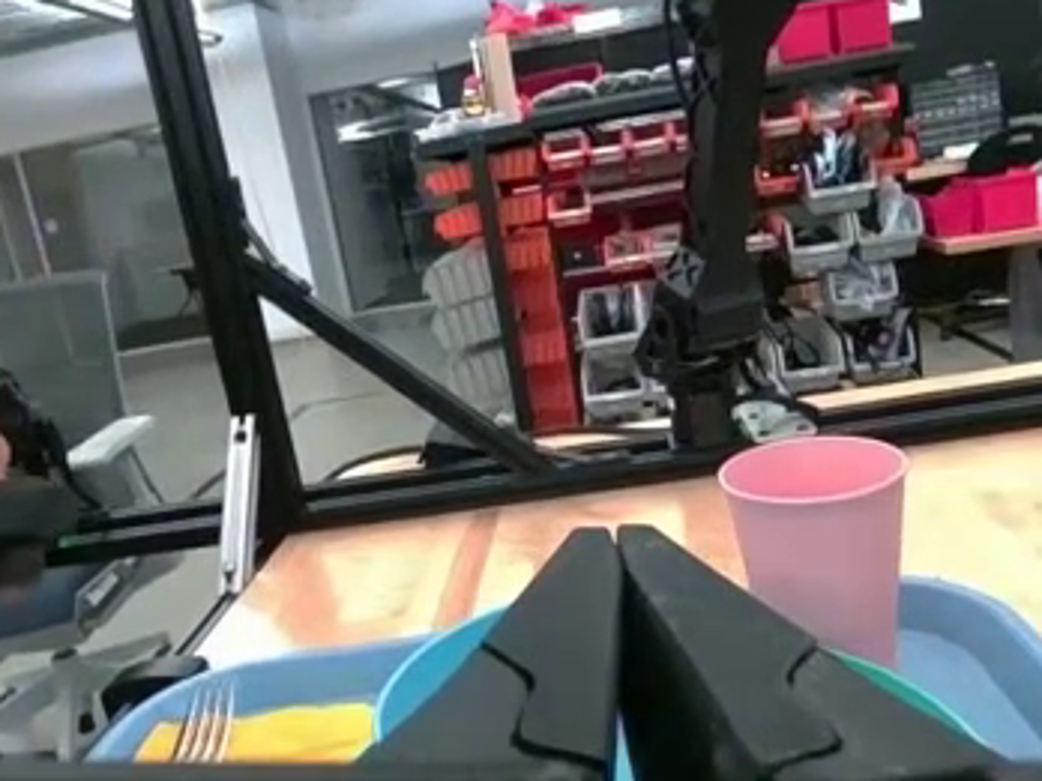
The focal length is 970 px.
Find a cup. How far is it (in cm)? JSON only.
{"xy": [797, 558], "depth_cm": 41.2}
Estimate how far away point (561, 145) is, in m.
2.47
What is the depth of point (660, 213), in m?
2.50
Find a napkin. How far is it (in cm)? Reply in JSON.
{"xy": [300, 734], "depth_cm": 48.3}
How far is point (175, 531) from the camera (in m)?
0.83
